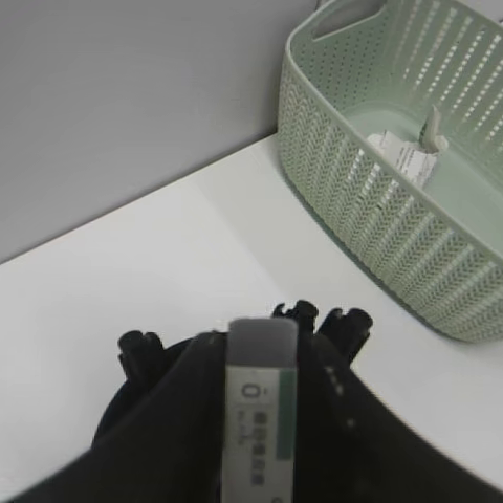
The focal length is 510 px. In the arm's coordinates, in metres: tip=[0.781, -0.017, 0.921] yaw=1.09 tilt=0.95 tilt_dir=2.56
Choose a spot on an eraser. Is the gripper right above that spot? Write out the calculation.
Eraser: pixel (262, 415)
Spot straight below the gripper: (258, 368)
Error right in the image ~ -0.001 m
Error up in the image ~ -0.013 m
Image right, in the arm's axes = (cos(yaw), sin(yaw)) = (cos(1.09), sin(1.09)) = (0.462, 0.887)
Image up, in the arm's axes = (-sin(yaw), cos(yaw)) = (-0.887, 0.462)
Move = error right * image right + error up * image up = -0.001 * (0.462, 0.887) + (-0.013) * (-0.887, 0.462) = (0.011, -0.007) m
Goal = tip + move = (0.781, -0.017) + (0.011, -0.007) = (0.792, -0.024) m
Distance to move = sqrt(0.011**2 + (-0.007)**2) = 0.013 m
Lined up (within 0.02 m)? 0.013 < 0.02, so yes
